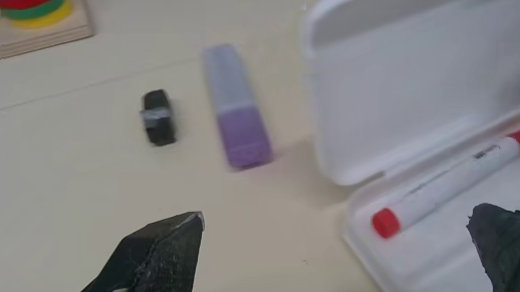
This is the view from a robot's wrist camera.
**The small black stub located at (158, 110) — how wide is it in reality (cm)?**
Around 1.7 centimeters.

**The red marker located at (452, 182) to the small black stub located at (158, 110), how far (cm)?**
Around 17.6 centimeters.

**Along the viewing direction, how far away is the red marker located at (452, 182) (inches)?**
Around 8.3 inches.

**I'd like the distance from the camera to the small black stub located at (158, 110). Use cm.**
Around 24.0 centimeters.

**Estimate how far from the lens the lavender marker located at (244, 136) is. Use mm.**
Around 226 millimeters.

